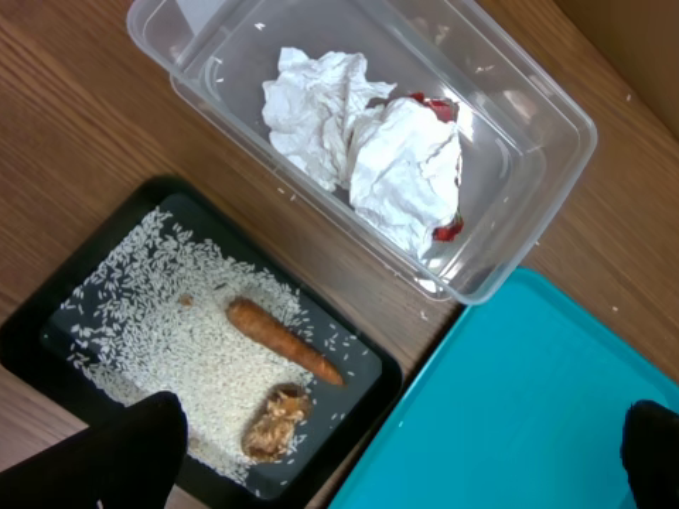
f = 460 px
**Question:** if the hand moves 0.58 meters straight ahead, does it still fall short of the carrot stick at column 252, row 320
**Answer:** no

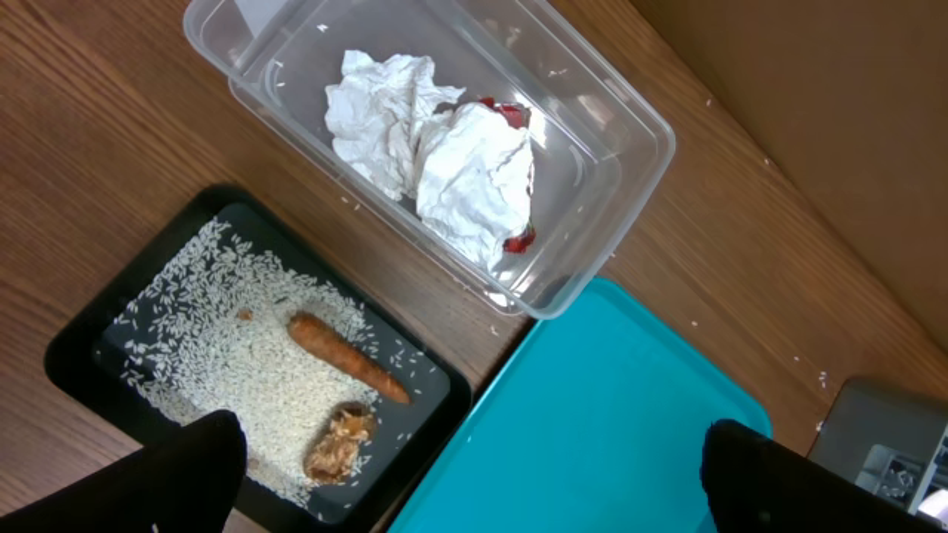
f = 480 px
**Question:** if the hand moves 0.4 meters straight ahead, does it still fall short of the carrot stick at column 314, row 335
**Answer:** no

